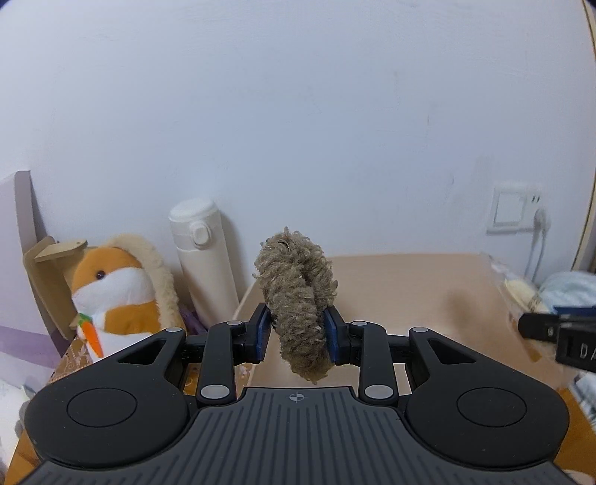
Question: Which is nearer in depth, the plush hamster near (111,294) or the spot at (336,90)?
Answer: the plush hamster near (111,294)

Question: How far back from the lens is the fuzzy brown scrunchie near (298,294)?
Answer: 12.6 cm

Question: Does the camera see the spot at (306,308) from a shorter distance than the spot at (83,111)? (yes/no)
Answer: yes

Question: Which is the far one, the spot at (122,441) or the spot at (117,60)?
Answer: the spot at (117,60)

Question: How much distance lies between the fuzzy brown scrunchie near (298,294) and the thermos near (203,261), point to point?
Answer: 22.5 cm

